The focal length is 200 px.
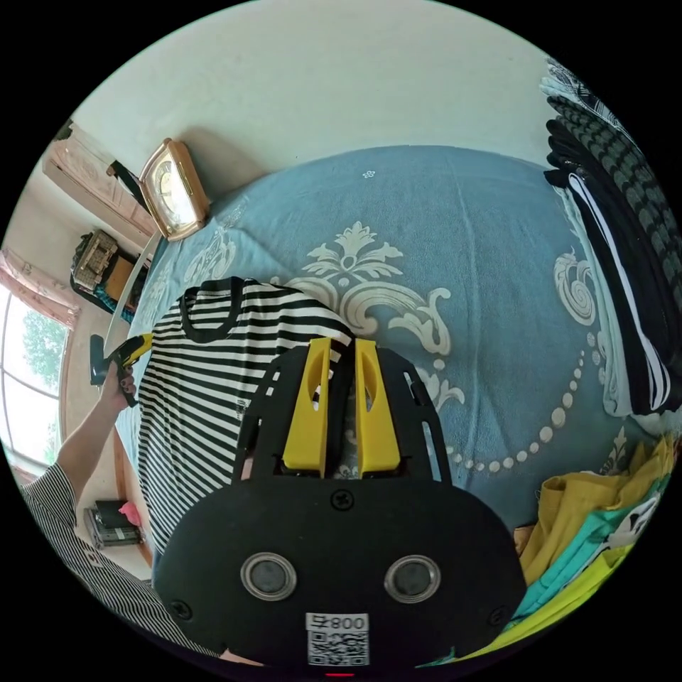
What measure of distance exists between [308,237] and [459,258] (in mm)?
225

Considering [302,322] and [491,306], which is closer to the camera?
[491,306]

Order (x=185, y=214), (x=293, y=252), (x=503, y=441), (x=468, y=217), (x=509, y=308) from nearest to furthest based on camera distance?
(x=503, y=441)
(x=509, y=308)
(x=468, y=217)
(x=293, y=252)
(x=185, y=214)

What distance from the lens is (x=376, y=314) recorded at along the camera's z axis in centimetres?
21.9

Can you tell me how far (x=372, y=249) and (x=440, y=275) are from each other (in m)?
0.095

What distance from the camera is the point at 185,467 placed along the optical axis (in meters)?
0.258

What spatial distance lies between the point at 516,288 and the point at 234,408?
38.8 cm

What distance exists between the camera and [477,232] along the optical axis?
0.198 metres

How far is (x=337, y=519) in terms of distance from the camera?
0.131 feet

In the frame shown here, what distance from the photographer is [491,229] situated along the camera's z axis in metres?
0.192

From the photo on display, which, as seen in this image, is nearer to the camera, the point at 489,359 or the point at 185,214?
the point at 489,359

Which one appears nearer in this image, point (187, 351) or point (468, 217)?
point (468, 217)

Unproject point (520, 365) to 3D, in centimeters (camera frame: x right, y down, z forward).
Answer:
(17.5, 1.8, 15.1)

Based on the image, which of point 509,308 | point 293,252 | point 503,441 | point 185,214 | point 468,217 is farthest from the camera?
point 185,214

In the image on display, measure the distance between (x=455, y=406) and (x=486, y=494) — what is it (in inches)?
3.78

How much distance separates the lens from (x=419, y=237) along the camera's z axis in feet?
0.734

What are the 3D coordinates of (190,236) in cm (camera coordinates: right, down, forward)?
(-57.7, -41.4, 54.8)

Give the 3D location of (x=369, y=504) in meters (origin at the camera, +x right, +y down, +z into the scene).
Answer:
(0.007, 0.042, 0.044)

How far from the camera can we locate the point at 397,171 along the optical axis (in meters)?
0.270

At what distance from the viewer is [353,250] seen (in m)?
0.252

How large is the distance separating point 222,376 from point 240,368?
0.043 m

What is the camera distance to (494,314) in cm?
17.3

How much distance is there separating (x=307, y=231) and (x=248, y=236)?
16.3 centimetres
